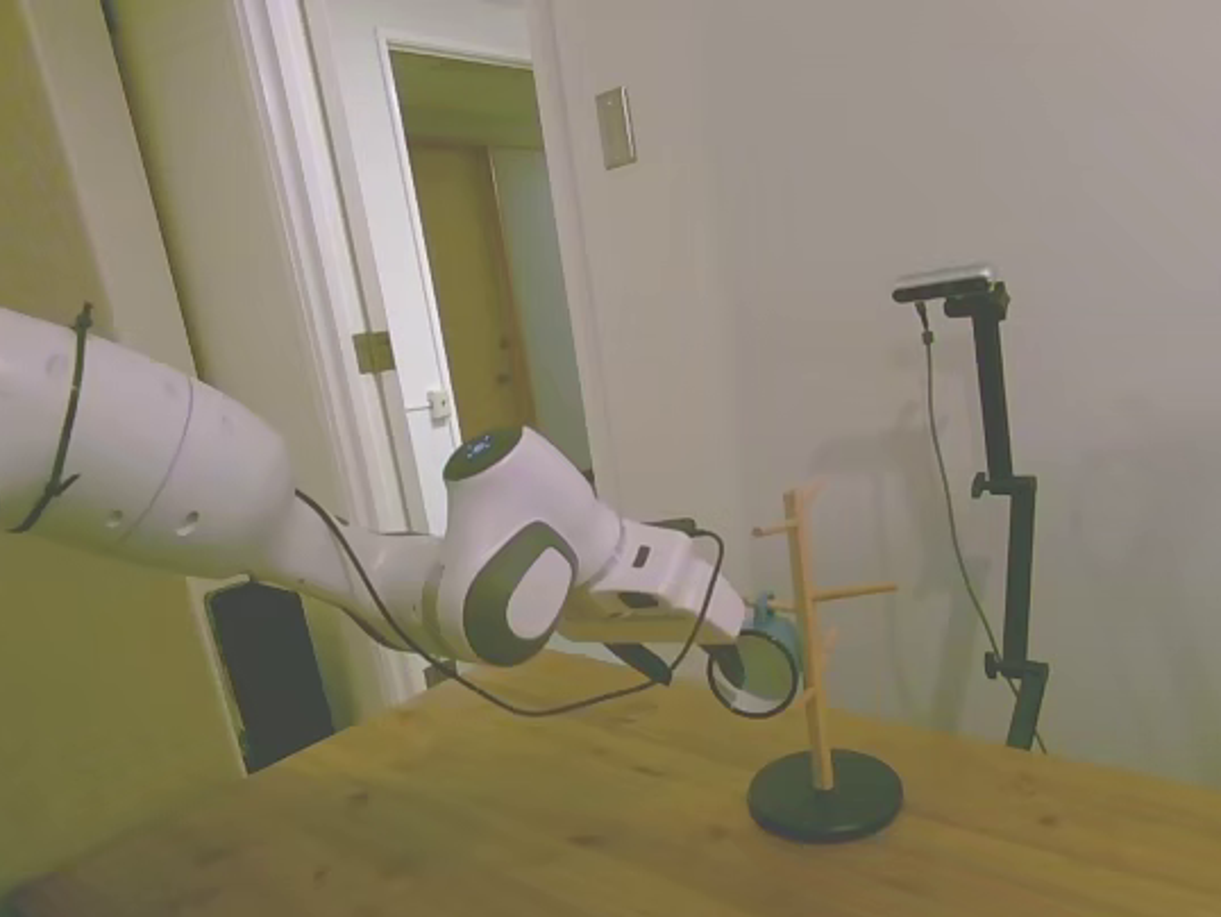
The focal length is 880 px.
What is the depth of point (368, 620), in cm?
69.4
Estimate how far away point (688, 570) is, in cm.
72.9
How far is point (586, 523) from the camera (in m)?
0.69
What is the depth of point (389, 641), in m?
0.71
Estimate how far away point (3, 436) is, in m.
0.41
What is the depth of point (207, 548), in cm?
48.1
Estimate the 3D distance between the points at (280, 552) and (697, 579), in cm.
31.6
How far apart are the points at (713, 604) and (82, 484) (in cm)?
44.9
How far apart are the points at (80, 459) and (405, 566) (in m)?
0.27
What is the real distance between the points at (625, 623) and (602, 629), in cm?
3.6
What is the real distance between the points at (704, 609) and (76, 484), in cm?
44.1
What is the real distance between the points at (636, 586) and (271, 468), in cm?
30.0
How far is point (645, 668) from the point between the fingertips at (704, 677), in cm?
6.0
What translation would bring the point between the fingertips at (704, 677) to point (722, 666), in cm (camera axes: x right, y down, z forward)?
1.3, -2.0, -6.3
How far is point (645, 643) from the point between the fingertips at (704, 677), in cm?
6.8
